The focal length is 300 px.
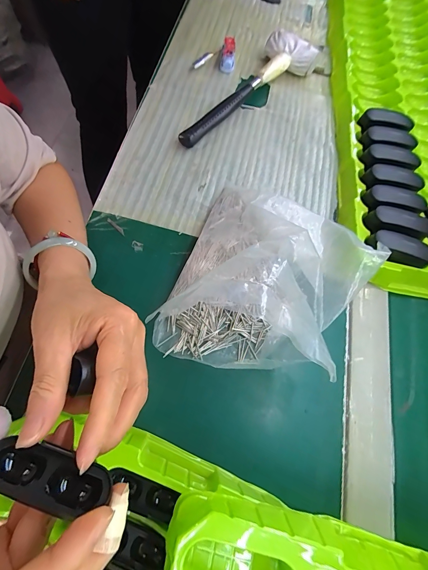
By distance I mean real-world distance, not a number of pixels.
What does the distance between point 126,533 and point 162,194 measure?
1.037 ft

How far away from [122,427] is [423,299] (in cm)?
33.2

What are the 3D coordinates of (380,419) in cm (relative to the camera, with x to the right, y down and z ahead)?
(14.9, 12.2, 29.9)

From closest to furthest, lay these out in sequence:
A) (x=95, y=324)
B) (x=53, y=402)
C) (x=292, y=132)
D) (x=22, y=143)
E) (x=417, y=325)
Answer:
(x=53, y=402) → (x=95, y=324) → (x=22, y=143) → (x=417, y=325) → (x=292, y=132)

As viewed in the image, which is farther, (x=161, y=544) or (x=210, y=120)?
(x=210, y=120)

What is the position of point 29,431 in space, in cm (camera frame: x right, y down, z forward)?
(-9.3, 7.3, 14.3)

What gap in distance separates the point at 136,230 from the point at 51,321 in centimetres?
17.0

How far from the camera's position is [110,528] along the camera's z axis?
0.442 feet

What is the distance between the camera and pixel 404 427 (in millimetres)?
301

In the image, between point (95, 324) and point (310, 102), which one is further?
point (310, 102)

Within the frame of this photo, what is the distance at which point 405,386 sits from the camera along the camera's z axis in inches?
12.32

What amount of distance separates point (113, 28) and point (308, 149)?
0.798 metres

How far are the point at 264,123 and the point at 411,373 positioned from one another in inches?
13.63

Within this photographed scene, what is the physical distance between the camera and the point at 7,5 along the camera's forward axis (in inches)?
46.79

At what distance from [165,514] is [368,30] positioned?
2.403ft

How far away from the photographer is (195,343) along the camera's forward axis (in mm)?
290

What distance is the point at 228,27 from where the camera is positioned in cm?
48.7

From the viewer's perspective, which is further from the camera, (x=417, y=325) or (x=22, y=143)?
(x=417, y=325)

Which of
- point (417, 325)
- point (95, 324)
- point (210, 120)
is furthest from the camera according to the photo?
point (210, 120)

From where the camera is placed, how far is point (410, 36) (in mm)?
527

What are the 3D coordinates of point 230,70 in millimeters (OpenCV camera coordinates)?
(20, -325, 438)

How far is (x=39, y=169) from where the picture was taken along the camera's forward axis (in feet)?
0.967

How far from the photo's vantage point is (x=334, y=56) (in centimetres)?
46.8
